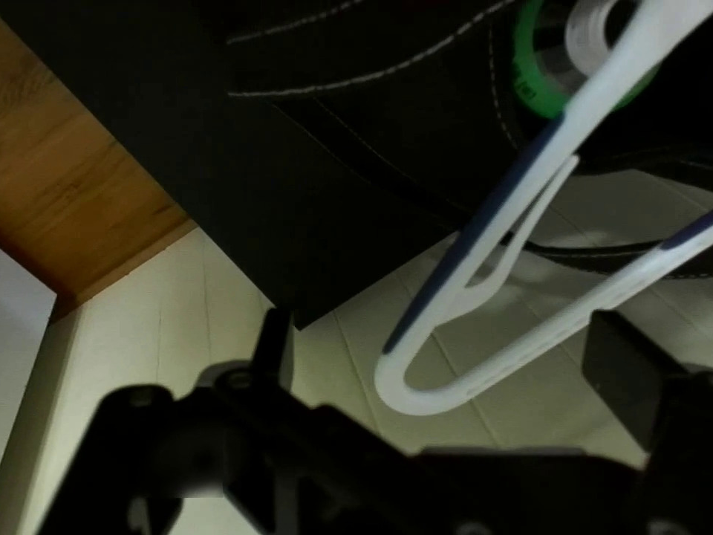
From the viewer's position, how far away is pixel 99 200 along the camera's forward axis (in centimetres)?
89.4

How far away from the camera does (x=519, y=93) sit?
0.755ft

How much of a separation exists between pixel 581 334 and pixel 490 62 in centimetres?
28.0

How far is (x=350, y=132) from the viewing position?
1.468ft

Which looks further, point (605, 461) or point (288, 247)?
point (288, 247)

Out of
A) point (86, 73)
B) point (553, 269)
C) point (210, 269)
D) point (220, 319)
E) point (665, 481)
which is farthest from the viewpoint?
point (210, 269)

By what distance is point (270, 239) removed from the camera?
0.50 meters

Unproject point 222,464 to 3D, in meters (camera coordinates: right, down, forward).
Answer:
(-0.029, 0.042, 0.115)

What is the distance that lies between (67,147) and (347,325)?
571 millimetres

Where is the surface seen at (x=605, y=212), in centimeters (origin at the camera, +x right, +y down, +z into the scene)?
(22.6, -5.0, 50.5)

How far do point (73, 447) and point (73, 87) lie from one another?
1.595ft

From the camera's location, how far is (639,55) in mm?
133

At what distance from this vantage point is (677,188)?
48.0cm

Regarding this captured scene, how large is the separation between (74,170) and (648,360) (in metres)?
0.91

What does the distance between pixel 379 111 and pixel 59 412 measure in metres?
0.63

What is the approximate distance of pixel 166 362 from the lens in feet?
2.30

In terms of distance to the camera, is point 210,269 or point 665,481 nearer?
point 665,481

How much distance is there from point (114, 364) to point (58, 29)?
1.709 feet

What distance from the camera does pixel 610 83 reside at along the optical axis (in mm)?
136

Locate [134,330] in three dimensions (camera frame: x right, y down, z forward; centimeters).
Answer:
(-33.2, 9.4, 80.1)

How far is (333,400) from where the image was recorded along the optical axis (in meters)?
0.51

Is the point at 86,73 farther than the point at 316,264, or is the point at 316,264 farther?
the point at 316,264

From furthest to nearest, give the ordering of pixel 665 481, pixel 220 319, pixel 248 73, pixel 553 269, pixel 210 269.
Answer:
pixel 210 269, pixel 220 319, pixel 553 269, pixel 248 73, pixel 665 481
